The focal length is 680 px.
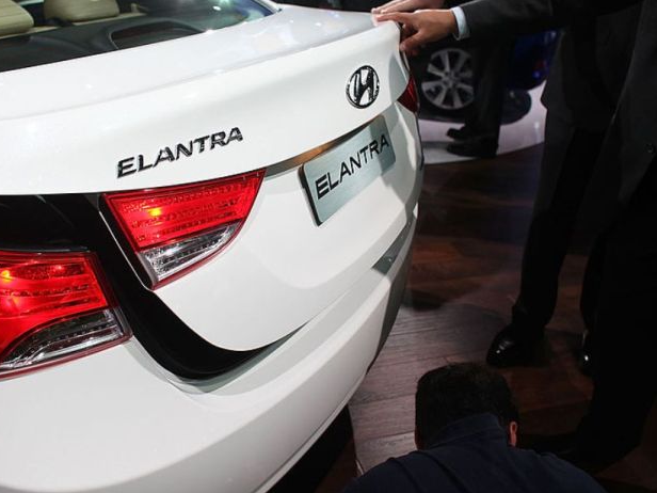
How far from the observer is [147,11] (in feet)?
6.26

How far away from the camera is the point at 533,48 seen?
4.39 metres

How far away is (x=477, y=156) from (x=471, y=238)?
109 cm

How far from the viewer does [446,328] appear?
234 cm

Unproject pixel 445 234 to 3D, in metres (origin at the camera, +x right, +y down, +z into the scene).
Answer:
(0.51, -0.06, 3.02)

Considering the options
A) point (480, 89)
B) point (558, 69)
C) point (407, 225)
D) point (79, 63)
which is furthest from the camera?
point (480, 89)

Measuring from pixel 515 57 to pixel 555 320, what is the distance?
2.48 metres

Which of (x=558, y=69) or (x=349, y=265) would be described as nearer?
(x=349, y=265)

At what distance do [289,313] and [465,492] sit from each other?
1.24ft

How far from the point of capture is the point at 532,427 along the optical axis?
193cm

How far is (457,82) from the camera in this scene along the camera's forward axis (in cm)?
425

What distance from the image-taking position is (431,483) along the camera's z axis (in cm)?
83

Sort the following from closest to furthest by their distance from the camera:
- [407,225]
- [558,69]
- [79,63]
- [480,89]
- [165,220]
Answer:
[165,220]
[79,63]
[407,225]
[558,69]
[480,89]

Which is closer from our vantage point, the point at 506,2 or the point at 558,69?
the point at 506,2

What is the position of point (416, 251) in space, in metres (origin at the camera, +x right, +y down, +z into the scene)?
(0.36, 0.02, 2.84)

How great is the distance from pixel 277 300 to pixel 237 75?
1.13 feet

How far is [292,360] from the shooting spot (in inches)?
43.4

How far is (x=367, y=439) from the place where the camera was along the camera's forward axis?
182 centimetres

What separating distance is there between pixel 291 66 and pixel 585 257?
2.21m

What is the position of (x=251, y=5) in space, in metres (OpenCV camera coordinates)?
(-0.21, -0.64, 1.78)

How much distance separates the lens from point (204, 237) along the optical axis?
928 millimetres

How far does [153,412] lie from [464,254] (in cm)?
210

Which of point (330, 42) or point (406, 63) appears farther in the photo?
point (406, 63)
